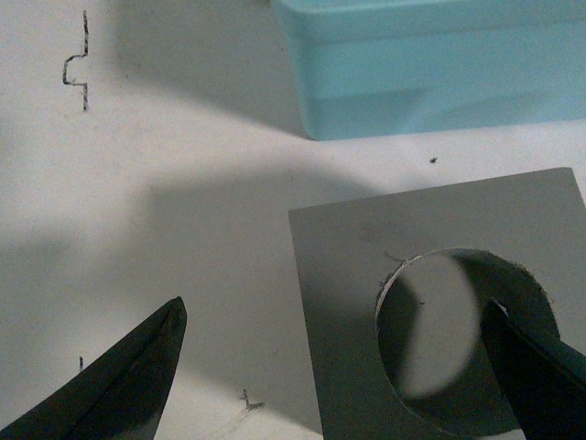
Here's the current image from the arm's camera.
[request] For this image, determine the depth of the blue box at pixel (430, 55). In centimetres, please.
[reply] 12.8 centimetres
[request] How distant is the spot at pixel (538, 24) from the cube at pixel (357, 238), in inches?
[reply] 3.6 inches
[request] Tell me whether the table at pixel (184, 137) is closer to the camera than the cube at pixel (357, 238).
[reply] nope
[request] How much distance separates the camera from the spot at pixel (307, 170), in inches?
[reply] 8.0 inches
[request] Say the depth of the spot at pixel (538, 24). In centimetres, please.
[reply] 11.6 centimetres
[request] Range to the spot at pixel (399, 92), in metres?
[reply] 0.154 metres
